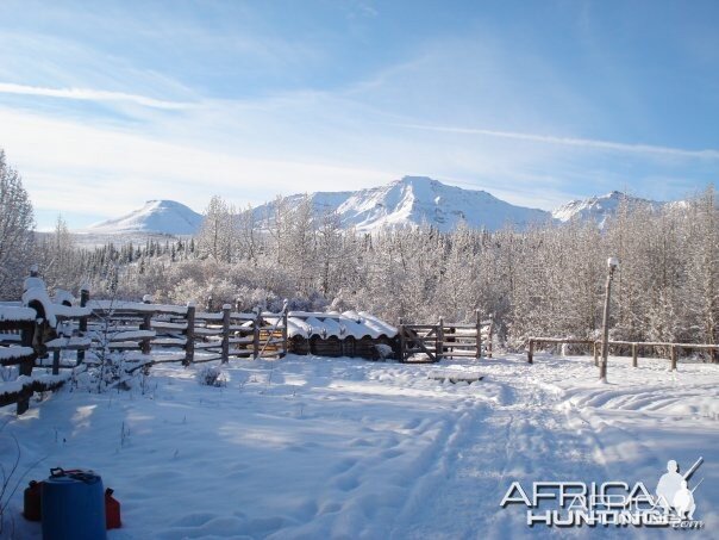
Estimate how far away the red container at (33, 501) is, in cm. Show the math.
Opposite edges: (32, 480), (31, 521)
True size ≈ 28.3 cm
Size in pixels = sqrt((32 - 31)^2 + (521 - 480)^2) = 41 px
Focal length ≈ 520 px
Distance from the camera = focal length * true size / size in pixels = 520 * 28.3 / 41 = 358.9 cm
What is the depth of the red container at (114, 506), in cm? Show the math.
Opposite edges: (111, 488), (114, 529)
True size ≈ 28.9 cm
Size in pixels = sqrt((114 - 111)^2 + (529 - 488)^2) = 41 px
Distance from the camera = focal length * true size / size in pixels = 520 * 28.9 / 41 = 366.5 cm
